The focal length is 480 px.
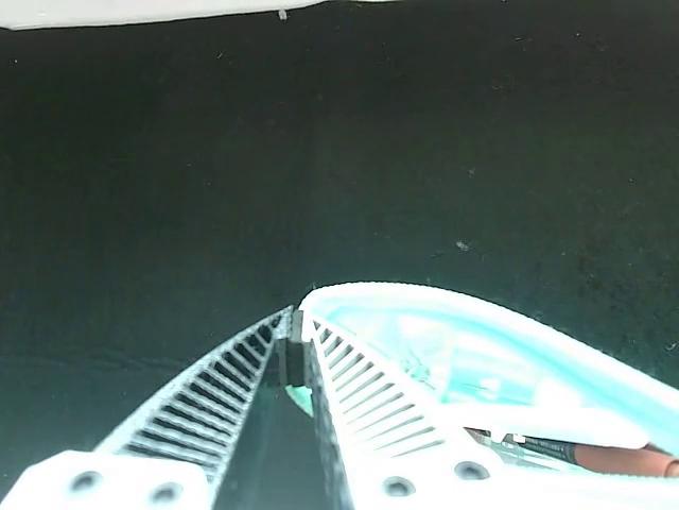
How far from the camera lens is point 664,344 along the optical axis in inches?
11.19

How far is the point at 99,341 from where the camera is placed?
1.093 feet

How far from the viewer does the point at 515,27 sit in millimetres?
329

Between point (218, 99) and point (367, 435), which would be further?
point (218, 99)

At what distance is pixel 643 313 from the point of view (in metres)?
0.29

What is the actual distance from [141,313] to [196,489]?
0.927 ft

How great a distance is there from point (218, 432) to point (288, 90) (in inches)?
11.59

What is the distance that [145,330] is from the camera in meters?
0.33

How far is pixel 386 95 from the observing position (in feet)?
1.10

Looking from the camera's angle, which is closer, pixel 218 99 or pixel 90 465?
pixel 90 465

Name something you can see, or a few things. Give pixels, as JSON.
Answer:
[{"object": "pouch", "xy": [467, 356]}]

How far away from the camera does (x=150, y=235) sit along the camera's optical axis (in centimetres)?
34.2

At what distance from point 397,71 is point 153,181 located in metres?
0.19

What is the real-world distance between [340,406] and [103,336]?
0.29 m

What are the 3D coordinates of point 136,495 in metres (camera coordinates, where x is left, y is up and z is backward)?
(0.031, -0.036, -0.072)

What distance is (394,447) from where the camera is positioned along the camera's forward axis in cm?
8.8

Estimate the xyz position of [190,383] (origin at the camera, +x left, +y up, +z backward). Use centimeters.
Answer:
(3.2, -2.8, -10.3)
